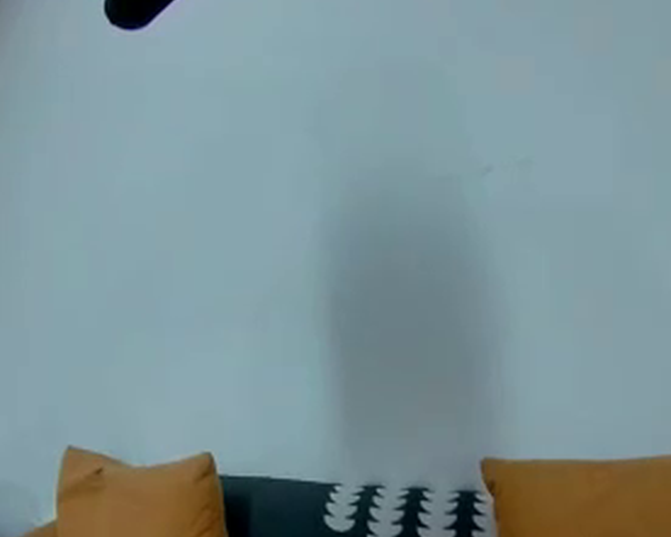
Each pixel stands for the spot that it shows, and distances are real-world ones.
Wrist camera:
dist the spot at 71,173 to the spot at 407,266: 768 millimetres
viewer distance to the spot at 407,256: 447 millimetres
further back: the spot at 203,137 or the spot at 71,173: The spot at 71,173
